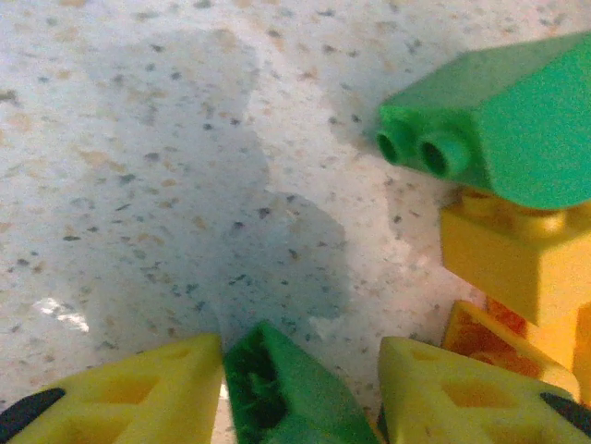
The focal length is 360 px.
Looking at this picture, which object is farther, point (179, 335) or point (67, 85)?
point (179, 335)

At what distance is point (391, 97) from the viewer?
3.32 inches

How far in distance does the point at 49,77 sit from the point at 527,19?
0.109 metres

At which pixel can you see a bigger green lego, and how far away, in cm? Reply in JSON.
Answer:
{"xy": [499, 120], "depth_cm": 5.8}

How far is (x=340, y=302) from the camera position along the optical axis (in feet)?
0.327

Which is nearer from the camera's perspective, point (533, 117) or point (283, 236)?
point (533, 117)

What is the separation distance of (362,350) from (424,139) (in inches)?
2.69

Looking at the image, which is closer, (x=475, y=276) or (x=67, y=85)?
(x=67, y=85)

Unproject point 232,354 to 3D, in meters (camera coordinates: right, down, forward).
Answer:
(-0.016, 0.033, 0.090)

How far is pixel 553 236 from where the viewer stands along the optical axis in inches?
2.93

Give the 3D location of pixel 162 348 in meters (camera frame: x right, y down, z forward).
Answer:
(-0.030, 0.028, 0.080)

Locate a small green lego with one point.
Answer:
(286, 398)

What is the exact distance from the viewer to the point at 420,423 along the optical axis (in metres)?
0.063

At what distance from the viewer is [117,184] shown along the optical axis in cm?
7.4

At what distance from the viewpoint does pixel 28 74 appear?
6.4 centimetres

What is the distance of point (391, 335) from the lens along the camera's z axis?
109 mm

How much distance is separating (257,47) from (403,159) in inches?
1.51

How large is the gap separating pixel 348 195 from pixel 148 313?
56 millimetres

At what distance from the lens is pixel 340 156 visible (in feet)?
0.283
